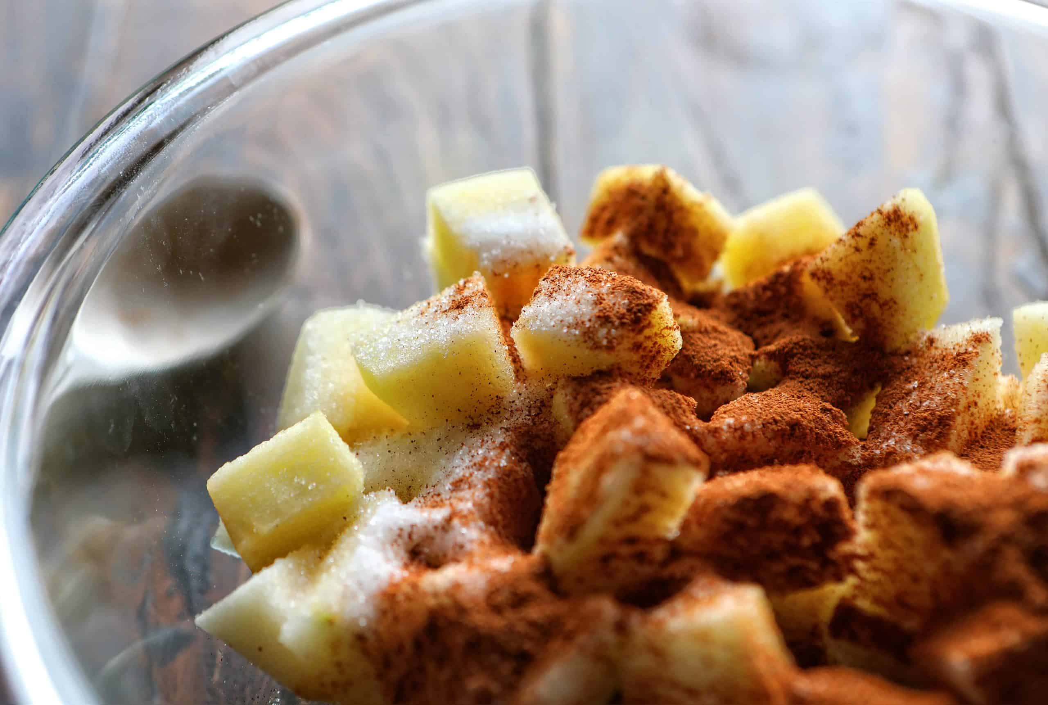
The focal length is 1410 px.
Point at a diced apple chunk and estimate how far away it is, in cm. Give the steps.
Pixel: (617, 495)
Edges: (573, 592), (657, 410)
Size in the image = sqrt((657 - 573)**2 + (592 - 410)**2) = 200 px
Real size ~ 2.0 cm
Depth = focal length * real size / size in the image = 1410 * 2.0 / 200 = 14.1 cm
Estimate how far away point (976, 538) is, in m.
0.132
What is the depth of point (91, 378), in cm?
17.0
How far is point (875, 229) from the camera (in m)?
0.177
